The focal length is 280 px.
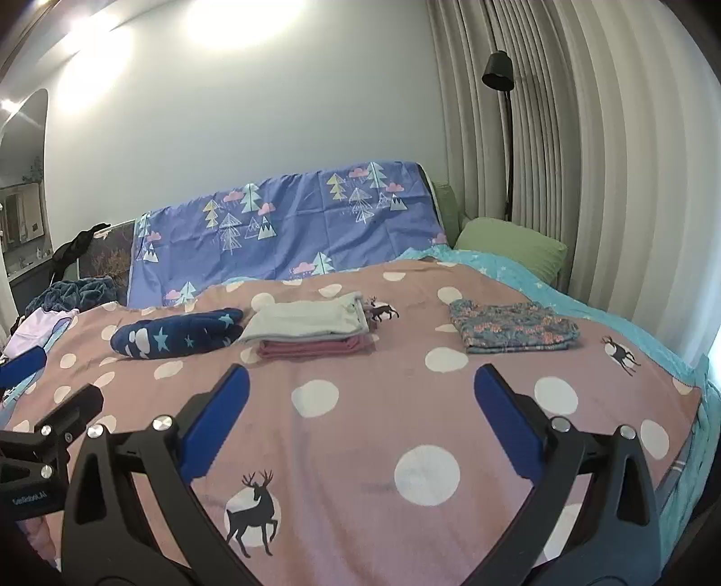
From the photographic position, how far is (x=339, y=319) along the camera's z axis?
50.0cm

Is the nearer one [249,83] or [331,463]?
[331,463]

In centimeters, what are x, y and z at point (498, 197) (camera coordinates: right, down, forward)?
(67.4, -43.7, 120.2)

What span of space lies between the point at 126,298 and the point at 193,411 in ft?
4.420

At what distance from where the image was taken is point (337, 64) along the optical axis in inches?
46.58

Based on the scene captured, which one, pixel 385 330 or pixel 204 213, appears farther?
pixel 204 213

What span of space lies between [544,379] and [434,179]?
145.1 cm

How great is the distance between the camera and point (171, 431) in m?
0.057

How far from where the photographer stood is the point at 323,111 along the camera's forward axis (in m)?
1.260

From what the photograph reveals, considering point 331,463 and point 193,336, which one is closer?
point 331,463

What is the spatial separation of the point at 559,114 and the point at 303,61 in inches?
51.09

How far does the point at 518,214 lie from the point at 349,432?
1.158 meters

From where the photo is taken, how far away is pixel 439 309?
690 mm

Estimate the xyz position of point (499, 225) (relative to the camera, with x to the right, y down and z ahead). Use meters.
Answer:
(0.570, -0.251, 1.032)

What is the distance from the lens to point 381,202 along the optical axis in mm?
1232

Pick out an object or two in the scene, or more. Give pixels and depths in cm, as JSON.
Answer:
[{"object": "pink dotted bed", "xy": [361, 406], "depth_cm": 34.0}]

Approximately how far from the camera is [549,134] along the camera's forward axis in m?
0.747

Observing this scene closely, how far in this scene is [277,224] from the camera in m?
1.151
